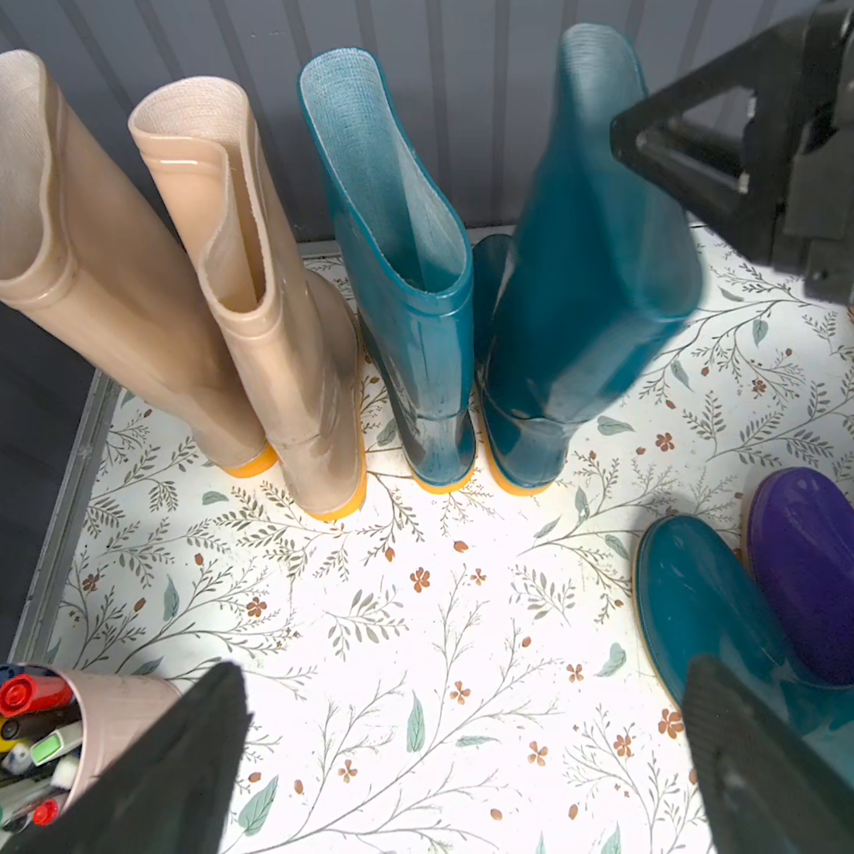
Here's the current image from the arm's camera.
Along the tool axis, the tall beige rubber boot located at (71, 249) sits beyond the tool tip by 6.7 inches.
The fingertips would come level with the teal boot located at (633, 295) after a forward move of 5.5 inches.
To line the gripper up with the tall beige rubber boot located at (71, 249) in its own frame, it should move 6.8 inches to the left and 1.4 inches up.
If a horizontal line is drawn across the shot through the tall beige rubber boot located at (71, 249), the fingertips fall below it.
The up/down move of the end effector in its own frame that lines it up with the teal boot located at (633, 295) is 1.0 inches up.
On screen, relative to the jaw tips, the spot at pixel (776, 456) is higher.
